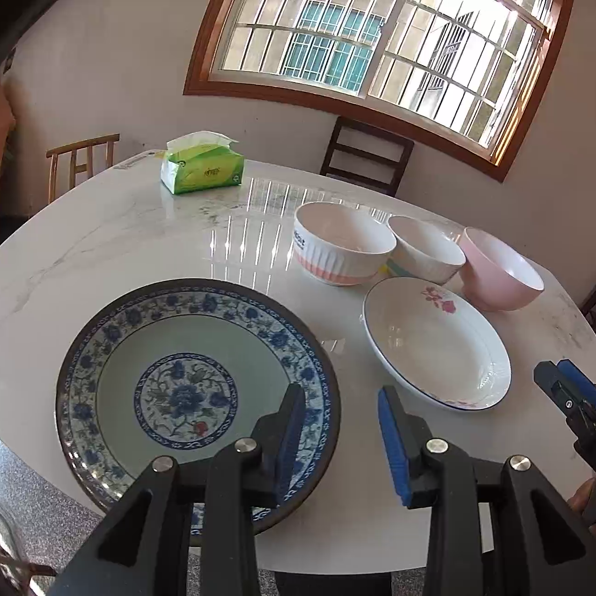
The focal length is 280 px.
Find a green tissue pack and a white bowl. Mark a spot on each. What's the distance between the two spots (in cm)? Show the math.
Green tissue pack: pixel (201, 160), depth ≈ 37.1 cm
White bowl: pixel (323, 243), depth ≈ 25.5 cm
Gap across the image ≈ 28.6 cm
Depth gap = 37.1 - 25.5 = 11.6 cm
Straight-line distance = √(gap across the image² + depth gap²) = √(28.6² + 11.6²) = 30.9 cm
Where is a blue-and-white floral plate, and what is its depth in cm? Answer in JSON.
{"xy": [175, 371], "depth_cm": 17.2}
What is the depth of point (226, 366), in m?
0.19
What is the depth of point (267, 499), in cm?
6.3
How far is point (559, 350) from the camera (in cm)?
39.1
